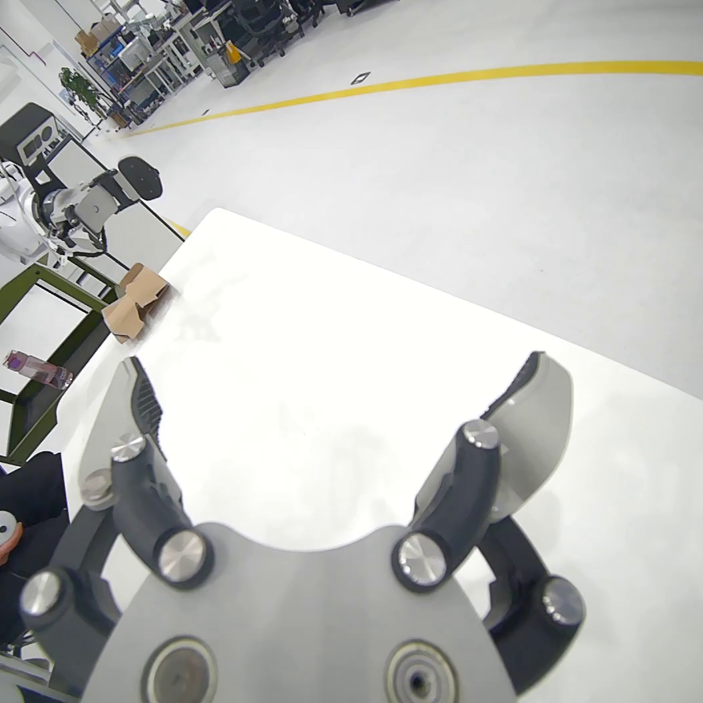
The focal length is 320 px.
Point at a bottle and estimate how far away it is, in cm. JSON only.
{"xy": [57, 377], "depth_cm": 97.1}
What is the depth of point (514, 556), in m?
0.073
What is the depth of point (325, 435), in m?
0.331
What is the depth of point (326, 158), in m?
1.831
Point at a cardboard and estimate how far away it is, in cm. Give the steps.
Location: (143, 286)
Opposite edges: (113, 334), (152, 271)
Size in the image = sqrt((152 - 113)**2 + (334 - 271)**2) = 74 px
Physical size ~ 14.9 cm
Distance = focal length * physical size / size in the image = 320 * 14.9 / 74 = 64.4 cm
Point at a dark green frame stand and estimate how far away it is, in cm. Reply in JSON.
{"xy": [34, 406], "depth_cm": 98.6}
